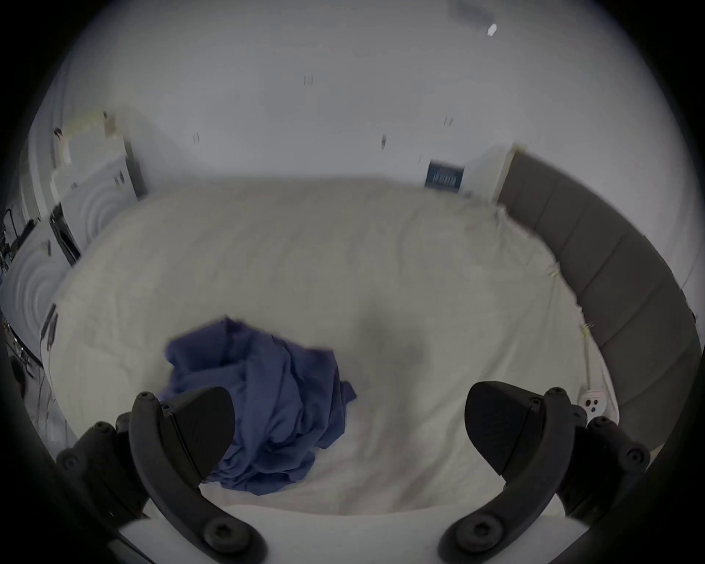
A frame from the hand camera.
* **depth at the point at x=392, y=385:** 25.9 cm
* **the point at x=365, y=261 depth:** 41.7 cm
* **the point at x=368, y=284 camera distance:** 37.6 cm
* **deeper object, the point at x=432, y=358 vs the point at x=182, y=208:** The point at x=182, y=208
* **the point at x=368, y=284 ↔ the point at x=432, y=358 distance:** 16.9 cm
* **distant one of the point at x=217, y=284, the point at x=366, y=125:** The point at x=366, y=125
